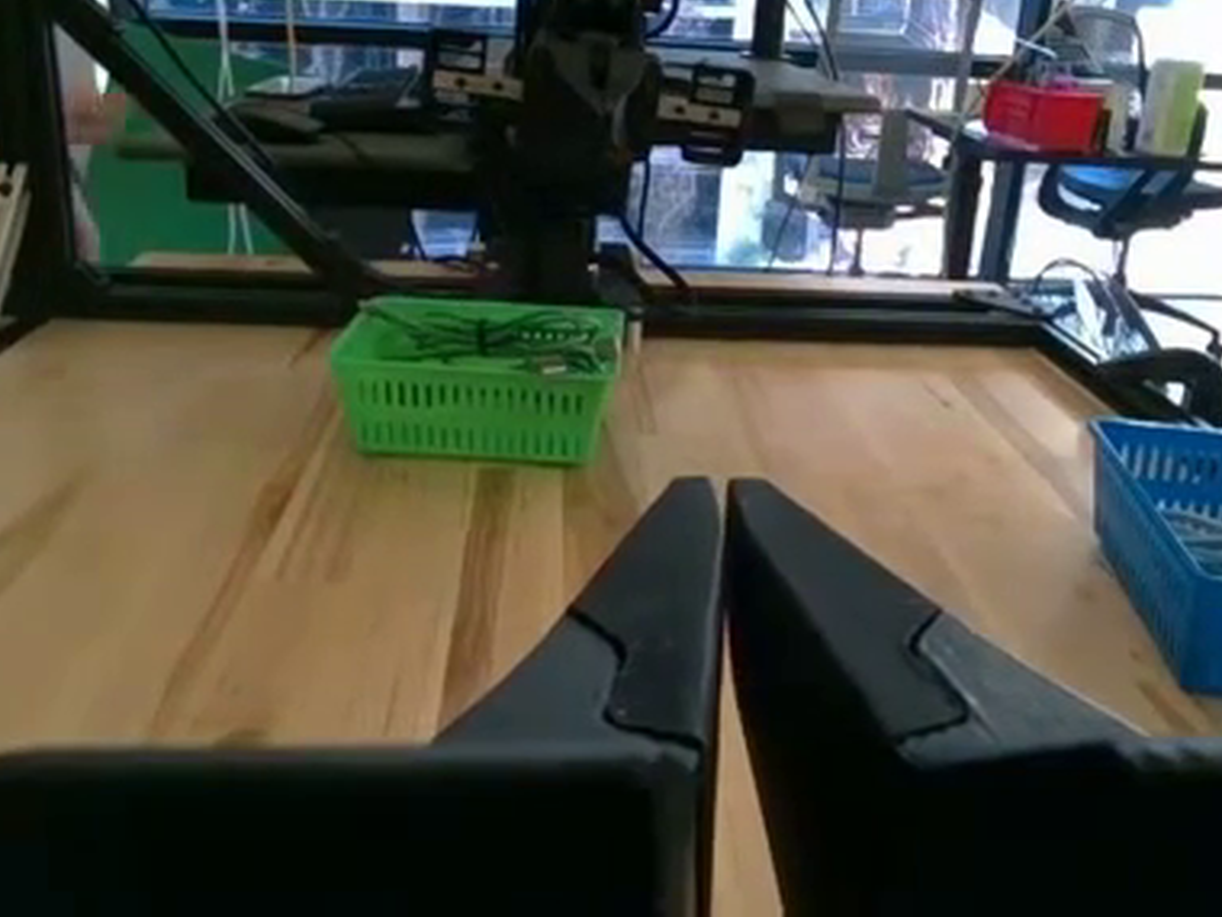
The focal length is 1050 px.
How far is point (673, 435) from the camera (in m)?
0.61
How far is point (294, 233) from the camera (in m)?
0.74
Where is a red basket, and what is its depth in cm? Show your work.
Position in the image: (1046, 117)
Endpoints: (984, 111), (1099, 125)
Span in the image = sqrt((1099 - 984)^2 + (125 - 111)^2) = 116 px
Physical span ≈ 26.1 cm
Distance = focal length * physical span / span in the image = 1050 * 26.1 / 116 = 236.2 cm
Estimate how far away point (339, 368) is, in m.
0.54
